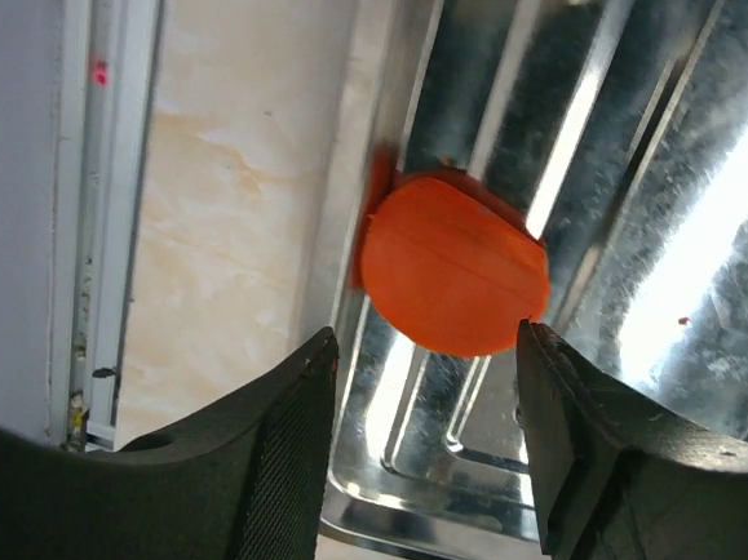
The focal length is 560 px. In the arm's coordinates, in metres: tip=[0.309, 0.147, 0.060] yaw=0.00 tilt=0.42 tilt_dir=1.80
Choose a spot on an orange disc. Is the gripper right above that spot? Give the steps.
Orange disc: pixel (455, 266)
Spot straight below the gripper: (446, 275)
Offset right in the picture ≈ 0.003 m
Offset up in the picture ≈ 0.004 m
Picture right, in the arm's axes = (cos(yaw), sin(yaw)) = (cos(0.00), sin(0.00)) = (1.000, 0.000)
Picture up, in the arm's axes = (-sin(yaw), cos(yaw)) = (0.000, 1.000)
Move = offset right × picture right + offset up × picture up = 0.003 × (1.000, 0.000) + 0.004 × (0.000, 1.000) = (0.003, 0.004) m
Goal = tip + move = (0.309, 0.147) + (0.003, 0.004) = (0.312, 0.151) m
Length of the move = √(0.003² + 0.004²) = 0.005 m
Lined up (within 0.02 m)? 0.005 < 0.02, so yes
